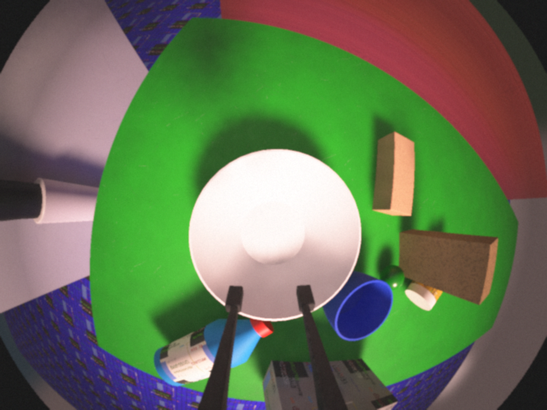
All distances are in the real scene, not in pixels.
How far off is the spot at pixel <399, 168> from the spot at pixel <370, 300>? Roughly 0.189 metres.
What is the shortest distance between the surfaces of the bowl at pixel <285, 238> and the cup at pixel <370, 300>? Roughly 0.012 metres.
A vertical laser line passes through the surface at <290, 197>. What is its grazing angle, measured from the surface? Roughly 43°.
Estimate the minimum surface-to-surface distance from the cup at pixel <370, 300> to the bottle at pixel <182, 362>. Roughly 0.067 metres.
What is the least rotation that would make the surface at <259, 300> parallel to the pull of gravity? Roughly 39°.
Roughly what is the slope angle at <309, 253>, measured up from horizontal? Roughly 47°.
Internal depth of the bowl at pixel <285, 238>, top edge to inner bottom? Roughly 0.053 metres.
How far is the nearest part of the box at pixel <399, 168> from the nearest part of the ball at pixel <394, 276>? Roughly 0.075 metres.
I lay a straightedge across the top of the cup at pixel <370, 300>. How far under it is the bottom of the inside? Roughly 0.060 metres.
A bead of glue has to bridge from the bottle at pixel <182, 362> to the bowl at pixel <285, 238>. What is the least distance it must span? Roughly 0.020 metres.
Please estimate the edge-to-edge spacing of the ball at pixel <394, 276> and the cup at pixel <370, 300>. Roughly 0.018 metres.
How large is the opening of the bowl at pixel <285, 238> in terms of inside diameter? Roughly 0.165 metres.
